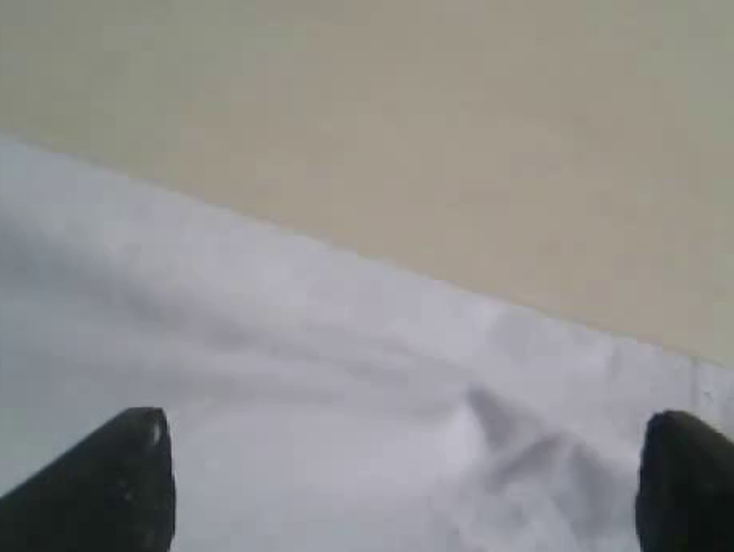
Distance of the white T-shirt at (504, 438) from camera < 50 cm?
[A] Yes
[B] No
A
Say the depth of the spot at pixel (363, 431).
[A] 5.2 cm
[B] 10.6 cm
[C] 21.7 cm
C
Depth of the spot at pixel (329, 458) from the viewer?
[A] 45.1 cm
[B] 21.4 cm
B
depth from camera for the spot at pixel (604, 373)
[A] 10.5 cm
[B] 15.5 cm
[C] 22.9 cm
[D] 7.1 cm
C
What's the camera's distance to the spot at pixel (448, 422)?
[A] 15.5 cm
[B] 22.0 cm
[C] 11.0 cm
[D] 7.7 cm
B
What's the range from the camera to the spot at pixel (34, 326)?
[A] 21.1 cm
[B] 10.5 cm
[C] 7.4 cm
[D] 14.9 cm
A
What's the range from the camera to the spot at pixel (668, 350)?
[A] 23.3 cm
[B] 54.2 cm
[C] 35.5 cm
A
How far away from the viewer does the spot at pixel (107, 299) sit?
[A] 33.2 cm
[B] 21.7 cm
B
